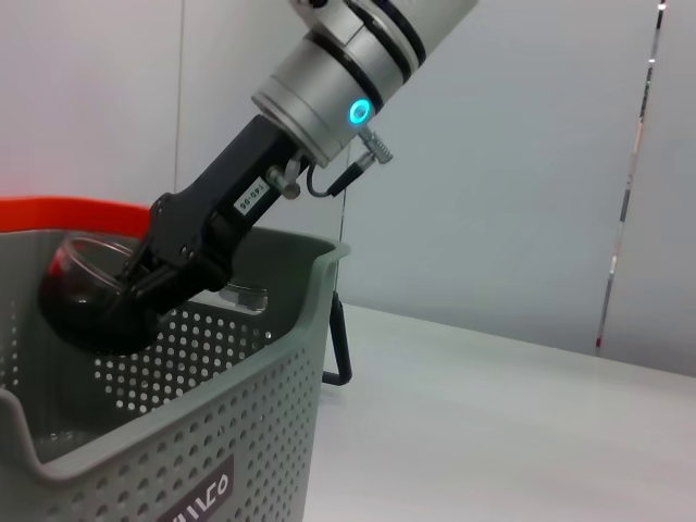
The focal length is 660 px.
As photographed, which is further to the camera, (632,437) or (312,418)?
(632,437)

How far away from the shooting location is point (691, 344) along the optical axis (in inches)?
34.80

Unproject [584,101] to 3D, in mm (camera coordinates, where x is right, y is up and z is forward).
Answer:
(319, 215, 875)

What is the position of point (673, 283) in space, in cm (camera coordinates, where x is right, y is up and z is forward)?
(43.7, -2.4, 87.8)

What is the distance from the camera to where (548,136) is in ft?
2.937

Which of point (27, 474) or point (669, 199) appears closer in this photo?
point (27, 474)

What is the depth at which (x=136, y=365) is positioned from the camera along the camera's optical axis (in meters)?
0.506

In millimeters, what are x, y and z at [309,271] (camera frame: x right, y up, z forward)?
(-21, -4, 444)

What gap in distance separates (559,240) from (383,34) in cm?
60.9

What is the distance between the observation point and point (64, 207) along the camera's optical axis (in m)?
0.495

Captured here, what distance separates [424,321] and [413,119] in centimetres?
29.1

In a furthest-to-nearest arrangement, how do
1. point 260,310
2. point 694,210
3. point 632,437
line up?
point 694,210
point 632,437
point 260,310

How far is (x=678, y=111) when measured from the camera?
0.843m

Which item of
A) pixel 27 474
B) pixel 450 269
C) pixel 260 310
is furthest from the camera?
pixel 450 269

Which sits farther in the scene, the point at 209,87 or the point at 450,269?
the point at 450,269

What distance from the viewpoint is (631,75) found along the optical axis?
2.799 feet

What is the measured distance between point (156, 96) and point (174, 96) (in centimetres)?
2.5

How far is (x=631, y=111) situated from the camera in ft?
2.821

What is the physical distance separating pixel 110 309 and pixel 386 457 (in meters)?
0.266

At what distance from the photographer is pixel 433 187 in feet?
3.133

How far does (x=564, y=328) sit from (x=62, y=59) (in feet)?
2.360

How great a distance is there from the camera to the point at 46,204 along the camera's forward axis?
1.602 ft

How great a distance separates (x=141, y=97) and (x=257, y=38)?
0.191 m
